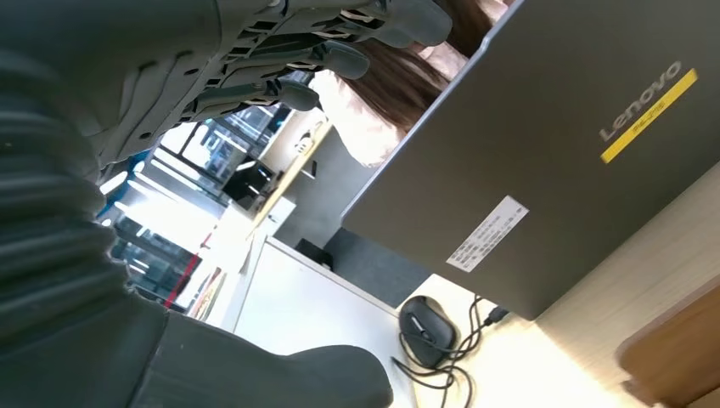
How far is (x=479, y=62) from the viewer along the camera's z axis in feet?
0.63

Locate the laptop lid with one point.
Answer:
[543, 170]

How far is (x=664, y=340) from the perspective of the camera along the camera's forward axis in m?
0.15

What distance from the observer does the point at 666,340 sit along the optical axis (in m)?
0.15
